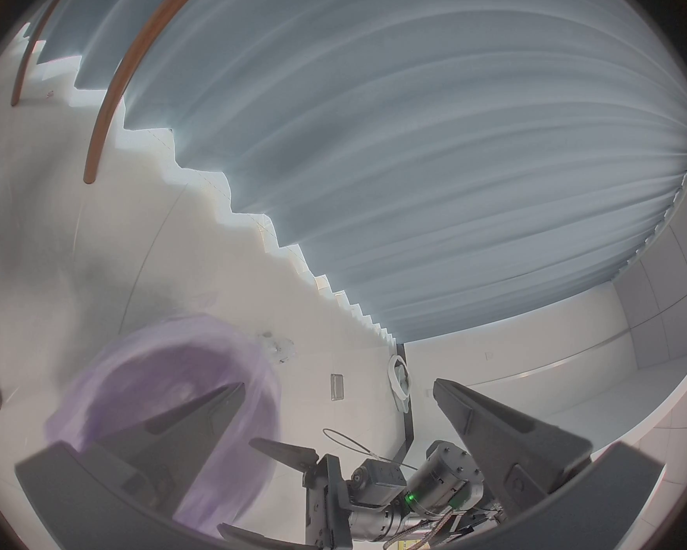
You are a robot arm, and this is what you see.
The distance between the camera and point (x=359, y=274) comes out to 89.9 centimetres.
As for point (x=366, y=449) and point (x=466, y=206), the farther away is point (x=366, y=449).
The scene depth at point (x=514, y=291) is 115.6 centimetres.
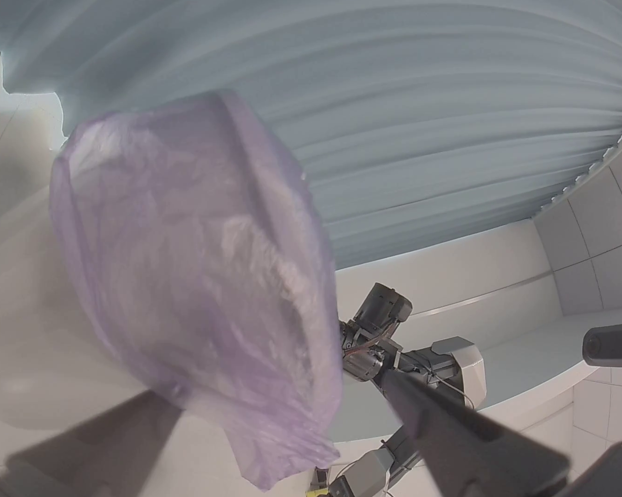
The distance between the camera and point (x=486, y=140) comes out to 80.8 centimetres.
As for point (x=328, y=192) and point (x=391, y=247), the farther away is point (x=391, y=247).
The scene depth at point (x=328, y=211) is 114.2 centimetres.
